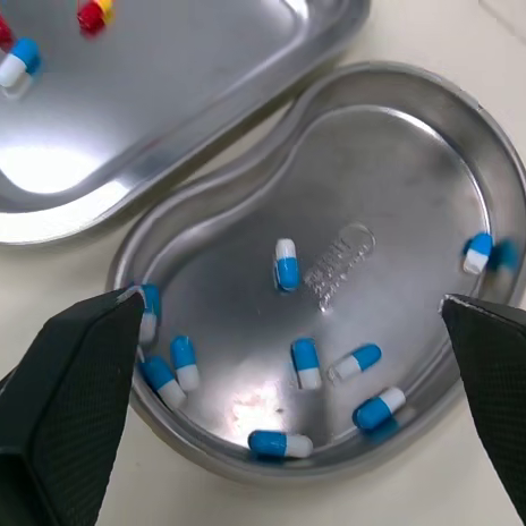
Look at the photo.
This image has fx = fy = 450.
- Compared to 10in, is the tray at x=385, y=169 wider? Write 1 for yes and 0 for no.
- 0
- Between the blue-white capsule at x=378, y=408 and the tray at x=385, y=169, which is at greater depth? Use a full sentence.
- In terms of distance to the camera, between the blue-white capsule at x=378, y=408 and the tray at x=385, y=169 the larger belongs to the tray.
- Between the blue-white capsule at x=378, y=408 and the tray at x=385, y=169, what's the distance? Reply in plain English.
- Straight-line distance, the blue-white capsule at x=378, y=408 to the tray at x=385, y=169: 4.1in.
